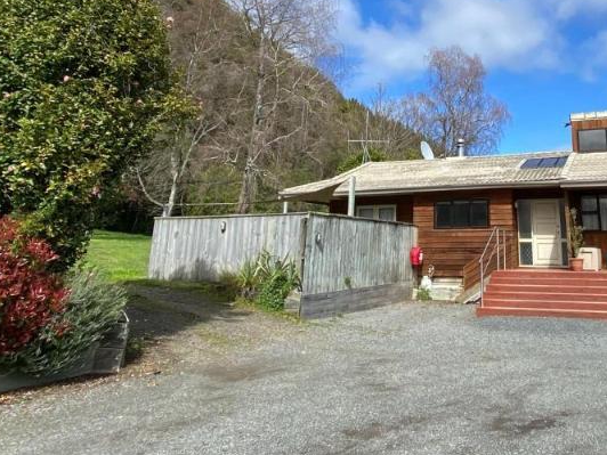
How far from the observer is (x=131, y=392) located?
299 inches

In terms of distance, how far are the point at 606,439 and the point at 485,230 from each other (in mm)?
11180

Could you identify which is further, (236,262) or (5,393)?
(236,262)

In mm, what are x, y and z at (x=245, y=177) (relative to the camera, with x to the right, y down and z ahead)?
(-1920, -2096, 23006)

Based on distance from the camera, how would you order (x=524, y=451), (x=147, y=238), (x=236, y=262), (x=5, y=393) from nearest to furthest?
(x=524, y=451)
(x=5, y=393)
(x=236, y=262)
(x=147, y=238)

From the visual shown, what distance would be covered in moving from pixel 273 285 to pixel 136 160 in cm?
494

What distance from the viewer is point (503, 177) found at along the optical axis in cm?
1534

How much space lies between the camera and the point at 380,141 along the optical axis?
111 feet

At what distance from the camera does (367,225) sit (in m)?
14.0

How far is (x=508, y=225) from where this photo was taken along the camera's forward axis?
50.0 ft

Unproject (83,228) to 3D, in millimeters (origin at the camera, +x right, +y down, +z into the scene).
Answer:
(-2591, -115, 8301)

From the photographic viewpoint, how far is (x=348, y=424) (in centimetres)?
596

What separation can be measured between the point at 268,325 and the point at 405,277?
5.37 metres

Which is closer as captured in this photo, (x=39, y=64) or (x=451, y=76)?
(x=39, y=64)

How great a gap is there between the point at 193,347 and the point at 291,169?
56.0 ft

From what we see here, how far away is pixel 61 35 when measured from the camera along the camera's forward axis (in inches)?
321

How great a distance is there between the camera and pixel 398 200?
17460 millimetres

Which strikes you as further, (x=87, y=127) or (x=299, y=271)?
(x=299, y=271)

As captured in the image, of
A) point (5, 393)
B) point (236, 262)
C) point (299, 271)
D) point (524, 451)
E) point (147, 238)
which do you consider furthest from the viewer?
point (147, 238)

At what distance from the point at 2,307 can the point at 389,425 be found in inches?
159

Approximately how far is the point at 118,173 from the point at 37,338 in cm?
214

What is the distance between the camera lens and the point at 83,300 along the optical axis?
796 cm

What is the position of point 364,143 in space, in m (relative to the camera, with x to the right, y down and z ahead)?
(3.24, -4.40, 29.20)
